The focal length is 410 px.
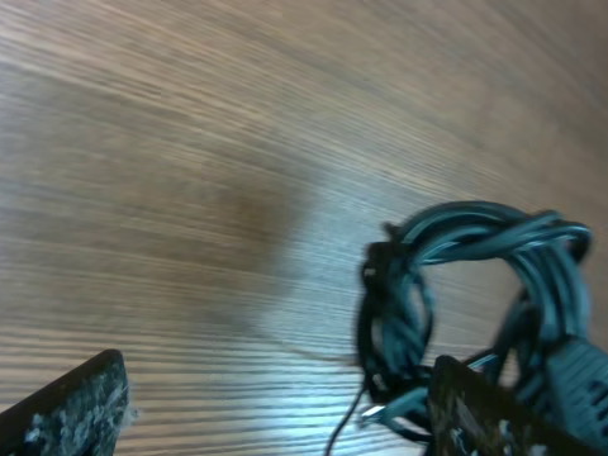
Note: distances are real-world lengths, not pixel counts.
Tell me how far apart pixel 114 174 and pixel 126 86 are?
0.044 meters

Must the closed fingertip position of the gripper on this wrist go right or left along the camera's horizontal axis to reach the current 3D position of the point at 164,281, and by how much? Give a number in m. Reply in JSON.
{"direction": "left", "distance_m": 0.074}

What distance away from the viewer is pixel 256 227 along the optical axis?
25.4cm

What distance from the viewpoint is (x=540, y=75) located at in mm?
366

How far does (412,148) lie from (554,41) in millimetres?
182

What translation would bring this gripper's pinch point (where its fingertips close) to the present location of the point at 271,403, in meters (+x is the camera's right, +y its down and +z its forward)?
(-0.017, 0.089, 0.192)

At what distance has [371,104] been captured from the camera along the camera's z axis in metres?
0.281

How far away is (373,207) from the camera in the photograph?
0.980 ft

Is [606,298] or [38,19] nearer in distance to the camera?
[38,19]

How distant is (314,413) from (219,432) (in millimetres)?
75

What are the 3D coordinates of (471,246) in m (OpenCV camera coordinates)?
(0.058, 0.006, 0.146)

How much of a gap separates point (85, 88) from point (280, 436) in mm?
259

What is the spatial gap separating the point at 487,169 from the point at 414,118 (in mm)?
95

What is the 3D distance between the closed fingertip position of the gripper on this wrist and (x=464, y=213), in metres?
0.091

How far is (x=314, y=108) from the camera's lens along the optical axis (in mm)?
259

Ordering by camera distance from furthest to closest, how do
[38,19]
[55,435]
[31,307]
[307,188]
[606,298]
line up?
[606,298], [307,188], [31,307], [38,19], [55,435]

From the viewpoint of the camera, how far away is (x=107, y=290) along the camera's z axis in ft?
0.709

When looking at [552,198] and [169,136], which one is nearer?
[169,136]

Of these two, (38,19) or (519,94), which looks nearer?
(38,19)

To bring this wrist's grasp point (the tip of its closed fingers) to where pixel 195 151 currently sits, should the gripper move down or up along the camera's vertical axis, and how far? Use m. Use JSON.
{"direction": "up", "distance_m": 0.077}

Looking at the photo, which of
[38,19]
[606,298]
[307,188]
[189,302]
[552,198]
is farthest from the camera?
[606,298]

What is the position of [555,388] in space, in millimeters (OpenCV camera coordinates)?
(83, 53, 139)

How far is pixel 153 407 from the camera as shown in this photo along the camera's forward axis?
0.243 meters

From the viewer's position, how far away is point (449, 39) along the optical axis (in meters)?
0.304

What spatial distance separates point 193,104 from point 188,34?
3.5cm

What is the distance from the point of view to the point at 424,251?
0.144 m

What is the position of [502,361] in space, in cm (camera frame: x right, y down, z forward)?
(7.3, 4.9, 15.4)
